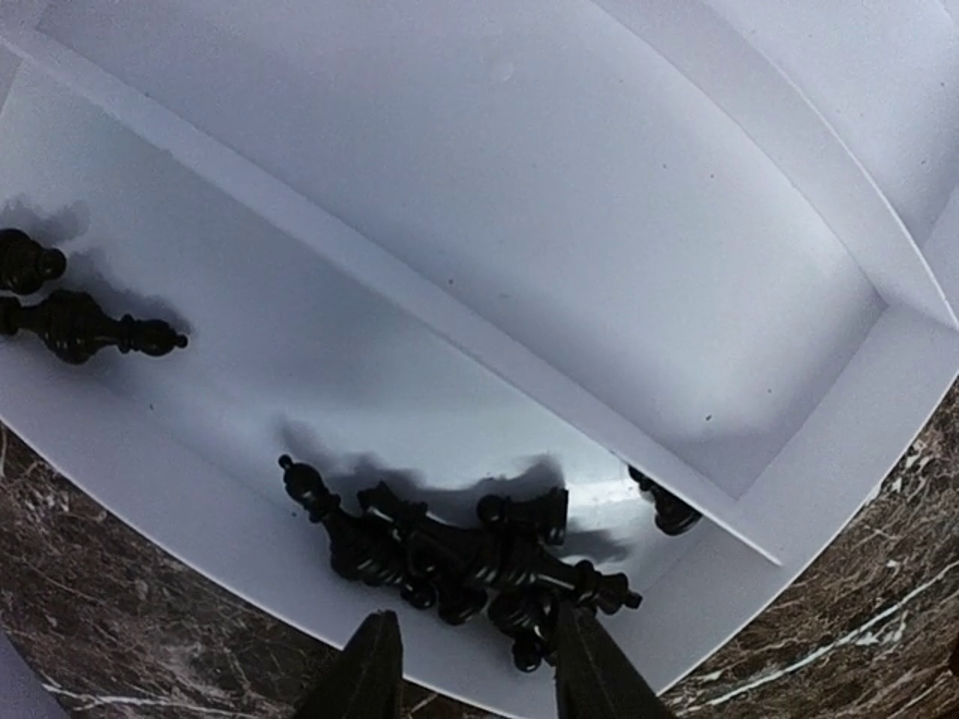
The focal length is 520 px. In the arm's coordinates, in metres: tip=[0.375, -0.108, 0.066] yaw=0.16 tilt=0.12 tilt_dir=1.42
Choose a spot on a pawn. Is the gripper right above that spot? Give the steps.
Pawn: at (537, 517)
Going straight down, the gripper lands at: (472, 519)
Error right in the picture ~ 0.018 m
Error up in the picture ~ -0.001 m
Picture right, in the arm's axes = (cos(yaw), sin(yaw)) = (cos(0.16), sin(0.16)) = (0.987, 0.159)
Picture up, in the arm's axes = (-sin(yaw), cos(yaw)) = (-0.159, 0.987)
Move = error right * picture right + error up * picture up = 0.018 * (0.987, 0.159) + (-0.001) * (-0.159, 0.987) = (0.018, 0.002) m
New position = tip + move = (0.375, -0.108) + (0.018, 0.002) = (0.393, -0.106) m
Distance to move = sqrt(0.018**2 + 0.002**2) = 0.018 m
Lined up (within 0.02 m)? 0.018 < 0.02, so yes
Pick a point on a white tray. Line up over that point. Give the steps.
White tray: at (460, 243)
Going straight down, the gripper lands at: (472, 519)
Error right in the picture ~ -0.001 m
Error up in the picture ~ 0.071 m
Picture right, in the arm's axes = (cos(yaw), sin(yaw)) = (cos(0.16), sin(0.16)) = (0.987, 0.159)
Picture up, in the arm's axes = (-sin(yaw), cos(yaw)) = (-0.159, 0.987)
Move = error right * picture right + error up * picture up = -0.001 * (0.987, 0.159) + 0.071 * (-0.159, 0.987) = (-0.012, 0.070) m
New position = tip + move = (0.375, -0.108) + (-0.012, 0.070) = (0.363, -0.038) m
Distance to move = sqrt((-0.012)**2 + 0.070**2) = 0.071 m
Lined up to begin with (within 0.02 m)? 0.071 >= 0.02, so no
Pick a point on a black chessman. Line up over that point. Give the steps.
Black chessman: at (27, 265)
Going straight down, the gripper lands at: (472, 519)
Error right in the picture ~ -0.119 m
Error up in the picture ~ 0.076 m
Picture right, in the arm's axes = (cos(yaw), sin(yaw)) = (cos(0.16), sin(0.16)) = (0.987, 0.159)
Picture up, in the arm's axes = (-sin(yaw), cos(yaw)) = (-0.159, 0.987)
Move = error right * picture right + error up * picture up = -0.119 * (0.987, 0.159) + 0.076 * (-0.159, 0.987) = (-0.130, 0.056) m
New position = tip + move = (0.375, -0.108) + (-0.130, 0.056) = (0.245, -0.052) m
Distance to move = sqrt((-0.130)**2 + 0.056**2) = 0.142 m
Lined up to begin with (within 0.02 m)? 0.142 >= 0.02, so no
